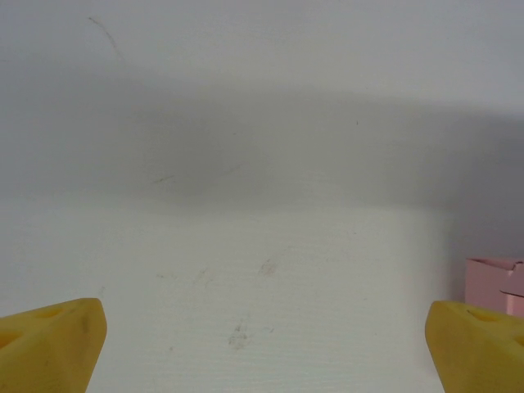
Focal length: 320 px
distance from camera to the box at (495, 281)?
about 8.1 inches
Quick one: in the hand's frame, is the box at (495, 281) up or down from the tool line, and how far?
2.7 inches down
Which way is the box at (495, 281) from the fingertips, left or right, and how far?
5.9 inches to the right
